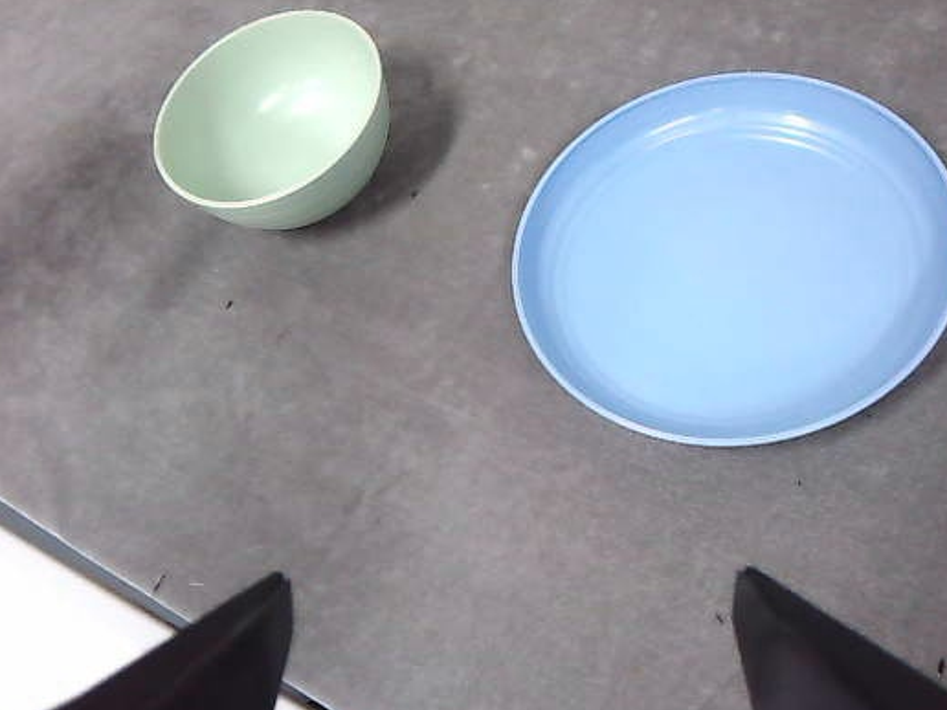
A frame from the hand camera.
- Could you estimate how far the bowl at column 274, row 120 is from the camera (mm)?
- 509 mm.
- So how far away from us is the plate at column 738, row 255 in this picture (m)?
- 0.399 m.
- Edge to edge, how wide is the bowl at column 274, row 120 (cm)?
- 13.6 cm.
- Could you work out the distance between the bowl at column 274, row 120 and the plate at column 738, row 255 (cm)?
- 29.6 cm.
